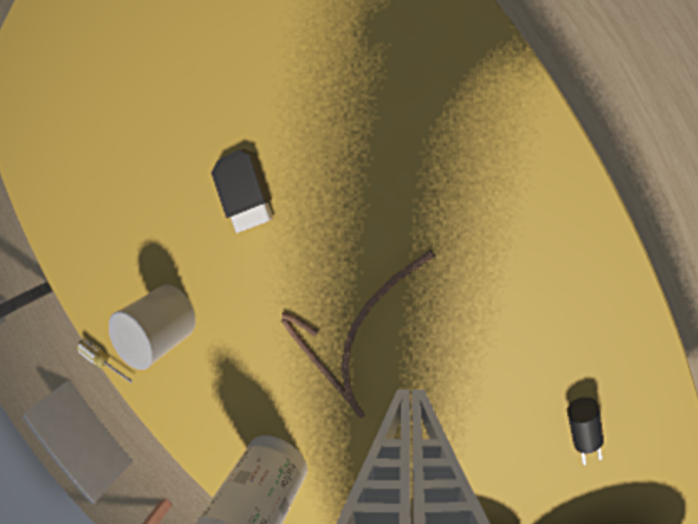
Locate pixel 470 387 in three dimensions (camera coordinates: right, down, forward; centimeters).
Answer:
(8.5, 8.9, 26.7)

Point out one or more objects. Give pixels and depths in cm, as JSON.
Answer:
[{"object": "charger", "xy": [586, 425], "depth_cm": 21.9}, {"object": "plug", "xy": [242, 188], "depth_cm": 25.9}, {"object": "bottle", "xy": [247, 509], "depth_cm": 26.0}, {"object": "cylinder", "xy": [151, 326], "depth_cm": 27.2}, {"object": "screwdriver", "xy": [96, 355], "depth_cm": 36.9}]

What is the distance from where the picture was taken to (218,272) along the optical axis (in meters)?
0.300

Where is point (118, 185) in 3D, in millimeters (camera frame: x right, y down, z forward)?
(-203, -65, 309)

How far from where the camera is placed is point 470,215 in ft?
0.764

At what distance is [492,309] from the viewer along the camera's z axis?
0.246 meters

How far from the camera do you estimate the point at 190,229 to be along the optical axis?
11.67 inches

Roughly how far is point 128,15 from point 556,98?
0.335 metres

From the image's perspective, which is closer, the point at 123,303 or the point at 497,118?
the point at 497,118

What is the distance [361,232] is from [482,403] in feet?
0.494

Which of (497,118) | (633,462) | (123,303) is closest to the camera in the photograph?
(497,118)

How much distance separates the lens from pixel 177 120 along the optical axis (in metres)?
0.274

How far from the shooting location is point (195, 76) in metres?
0.260

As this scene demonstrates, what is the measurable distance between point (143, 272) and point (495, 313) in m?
0.290

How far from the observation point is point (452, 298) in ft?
0.825

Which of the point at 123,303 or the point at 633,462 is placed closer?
the point at 633,462

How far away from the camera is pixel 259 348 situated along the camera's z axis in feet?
1.016

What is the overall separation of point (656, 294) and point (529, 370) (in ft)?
0.340
